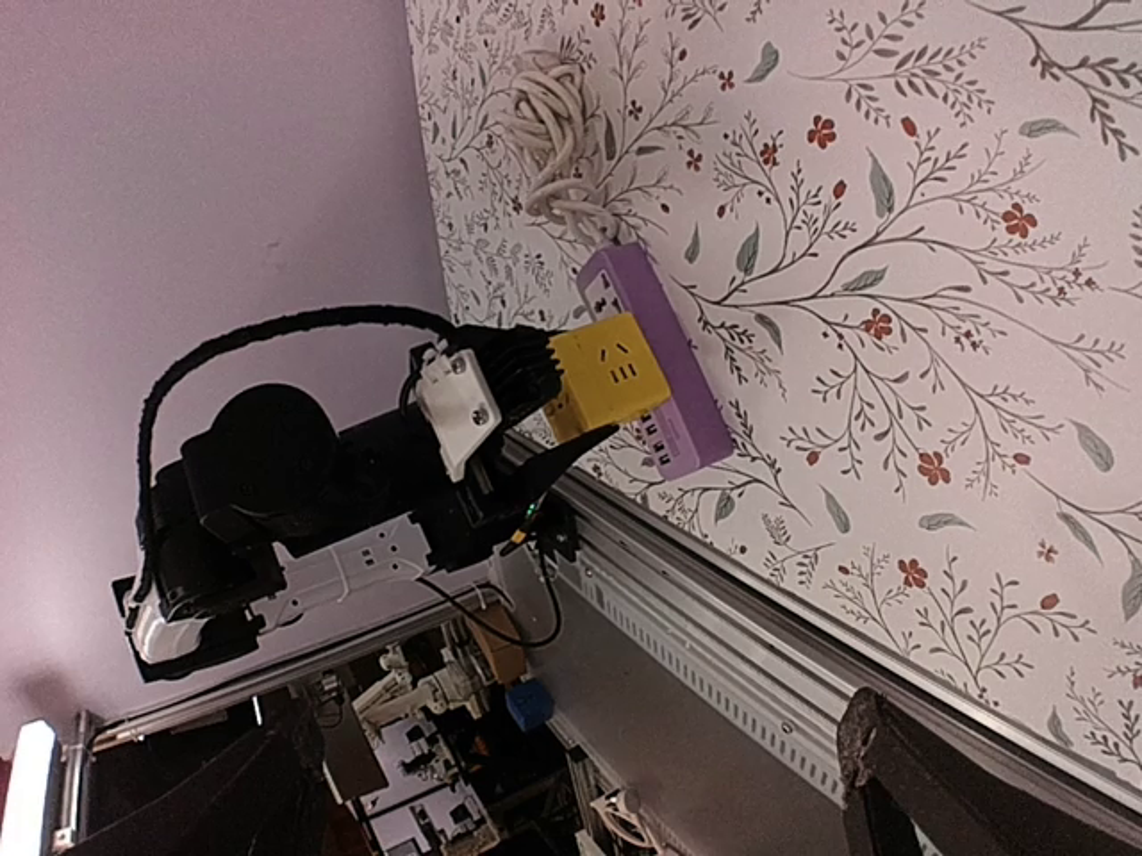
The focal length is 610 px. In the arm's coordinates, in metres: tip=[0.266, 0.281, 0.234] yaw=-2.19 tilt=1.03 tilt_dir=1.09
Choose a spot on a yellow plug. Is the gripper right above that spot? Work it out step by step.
Yellow plug: pixel (612, 375)
Where the gripper would land: (1055, 392)
Error right in the image ≈ -0.216 m
Error up in the image ≈ -0.068 m, after correcting for the viewing angle (in raw pixels, the point is above the landing spot)
Image right, in the arm's axes = (cos(yaw), sin(yaw)) = (cos(-2.19), sin(-2.19)) = (-0.580, -0.814)
Image up, in the arm's axes = (-sin(yaw), cos(yaw)) = (0.814, -0.580)
Move = error right * image right + error up * image up = -0.216 * (-0.580, -0.814) + (-0.068) * (0.814, -0.580) = (0.070, 0.215) m
Goal = tip + move = (0.266, 0.281) + (0.070, 0.215) = (0.336, 0.496) m
Length of the move = sqrt(0.070^2 + 0.215^2) = 0.226 m
Lined up (within 0.02 m)? 0.226 >= 0.02, so no
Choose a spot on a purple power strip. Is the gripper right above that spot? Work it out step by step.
Purple power strip: pixel (684, 432)
Where the gripper would land: (1055, 392)
Error right in the image ≈ -0.192 m
Error up in the image ≈ -0.108 m
Image right, in the arm's axes = (cos(yaw), sin(yaw)) = (cos(-2.19), sin(-2.19)) = (-0.580, -0.814)
Image up, in the arm's axes = (-sin(yaw), cos(yaw)) = (0.814, -0.580)
Move = error right * image right + error up * image up = -0.192 * (-0.580, -0.814) + (-0.108) * (0.814, -0.580) = (0.023, 0.219) m
Goal = tip + move = (0.266, 0.281) + (0.023, 0.219) = (0.289, 0.500) m
Length of the move = sqrt(0.023^2 + 0.219^2) = 0.220 m
Lined up (within 0.02 m)? 0.220 >= 0.02, so no
